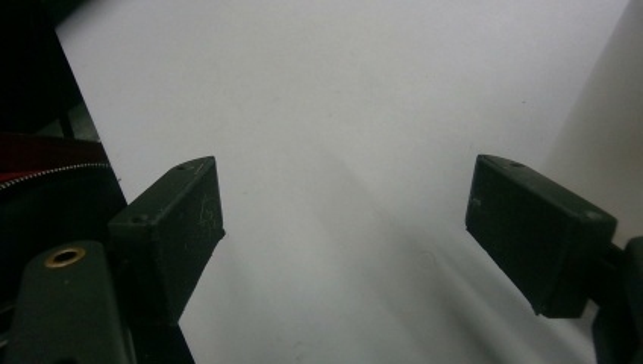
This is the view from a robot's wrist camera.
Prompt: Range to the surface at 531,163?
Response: 5.5 in.

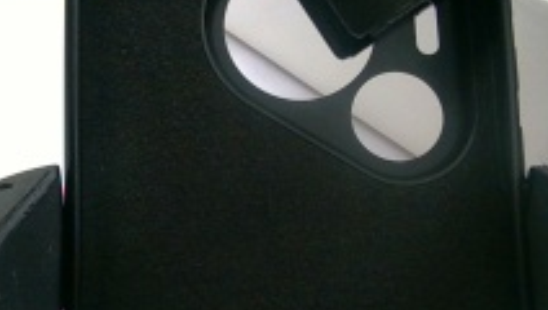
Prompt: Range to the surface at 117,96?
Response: 3.8 in.

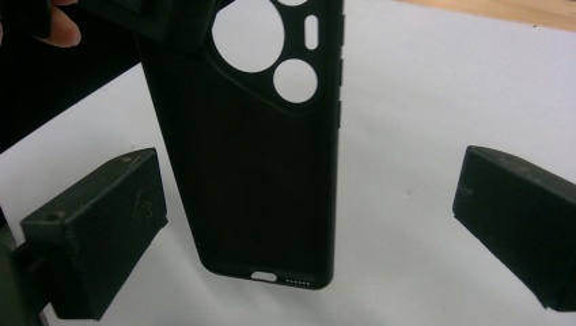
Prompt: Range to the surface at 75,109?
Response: 15.1 in.

